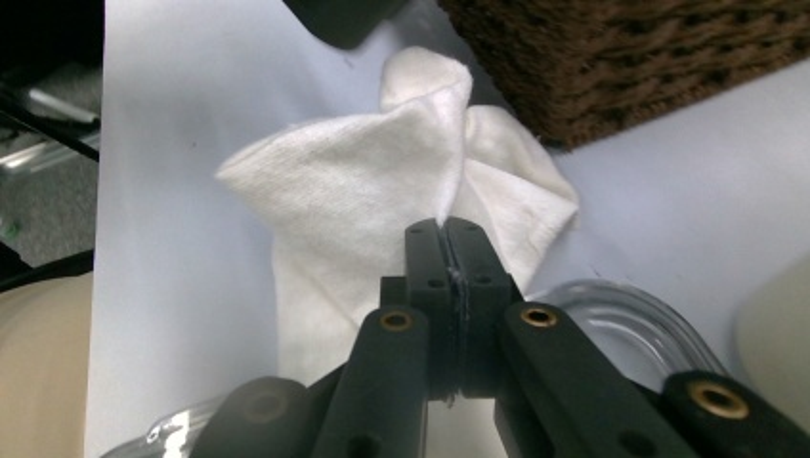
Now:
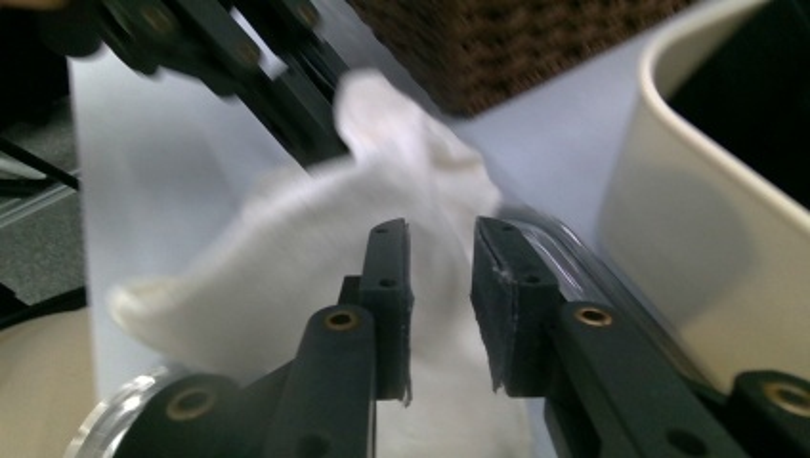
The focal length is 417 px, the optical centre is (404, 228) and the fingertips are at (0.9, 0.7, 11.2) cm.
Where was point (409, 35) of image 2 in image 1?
[504, 35]
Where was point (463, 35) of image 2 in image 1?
[587, 50]
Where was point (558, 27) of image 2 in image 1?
[709, 48]
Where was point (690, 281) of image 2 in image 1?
out of view
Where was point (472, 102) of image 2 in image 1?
[575, 132]
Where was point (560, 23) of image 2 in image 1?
[713, 43]
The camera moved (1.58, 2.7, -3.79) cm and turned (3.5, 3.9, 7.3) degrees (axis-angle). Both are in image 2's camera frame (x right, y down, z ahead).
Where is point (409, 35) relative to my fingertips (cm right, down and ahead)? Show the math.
Same point in image 1: (504, 35)
Lens distortion: small
With the camera's turn undone = (504, 35) rotated by (-3.5, -3.9, -7.3) degrees = (450, 58)
Disparity in x = 450 − 409 = 41 px
Pixels from centre = 450 − 404 = 46 px
Depth = (focal length × move right − pixels from centre × move ahead) ÷ disparity = (417 × 1.58 − 46 × (-3.79)) ÷ 41 = (658.86 − (-174.34)) ÷ 41 = 833.2 ÷ 41 = 20.3 cm
Right of the camera = (x − centre x) × depth ÷ focal length = (409 − 404) × 20.3 ÷ 417 = 0.2 cm
Down from the camera = (y − centre y) × depth ÷ focal length = (35 − 228) × 20.3 ÷ 417 = -9.4 cm
Offset = (right, down, depth) − fingertips = (0.2, -9.4, 20.3) − (0.9, 0.7, 11.2) = (-0.7, -10.1, 9.1) cm
Between the fingers? no
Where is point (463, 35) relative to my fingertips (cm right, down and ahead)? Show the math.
Same point in image 1: (587, 50)
Lens distortion: small
With the camera's turn undone = (587, 50) rotated by (-3.5, -3.9, -7.3) degrees = (529, 65)
Disparity in x = 529 − 463 = 66 px
Pixels from centre = 529 − 404 = 125 px
Depth = (focal length × move right − pixels from centre × move ahead) ÷ disparity = (417 × 1.58 − 125 × (-3.79)) ÷ 66 = (658.86 − (-473.75)) ÷ 66 = 1132.61 ÷ 66 = 17.2 cm
Right of the camera = (x − centre x) × depth ÷ focal length = (463 − 404) × 17.2 ÷ 417 = 2.4 cm
Down from the camera = (y − centre y) × depth ÷ focal length = (35 − 228) × 17.2 ÷ 417 = -8.0 cm
Offset = (right, down, depth) − fingertips = (2.4, -8.0, 17.2) − (0.9, 0.7, 11.2) = (1.5, -8.7, 6.0) cm
Between the fingers? no
